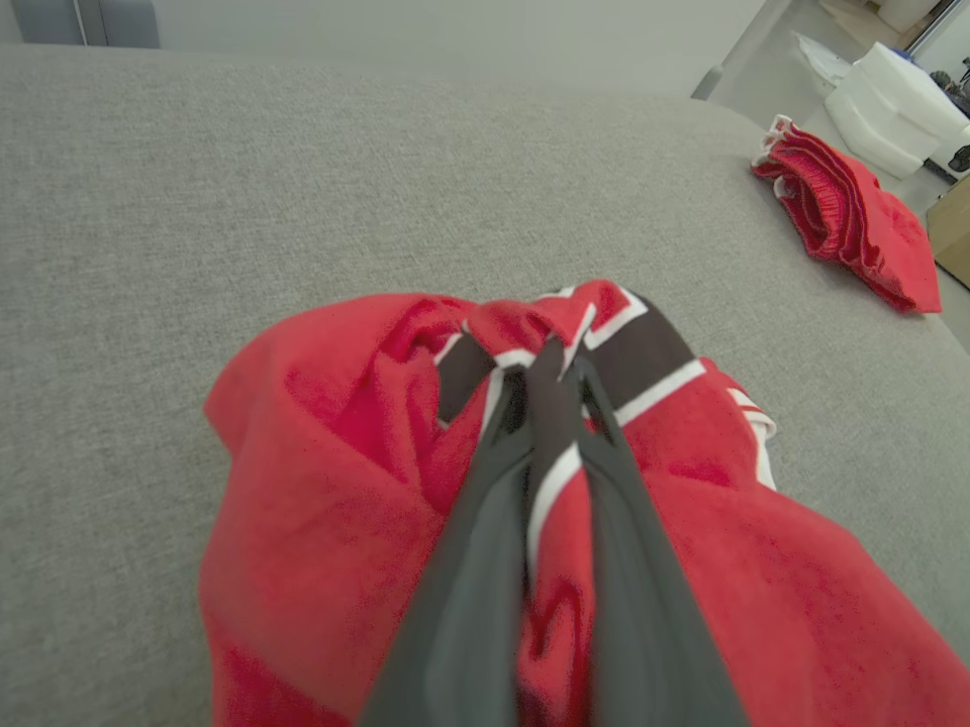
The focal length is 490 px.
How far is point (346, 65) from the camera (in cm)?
28.1
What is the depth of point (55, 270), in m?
0.150
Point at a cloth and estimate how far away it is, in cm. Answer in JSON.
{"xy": [857, 225], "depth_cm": 35.0}
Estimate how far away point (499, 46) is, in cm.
68.7
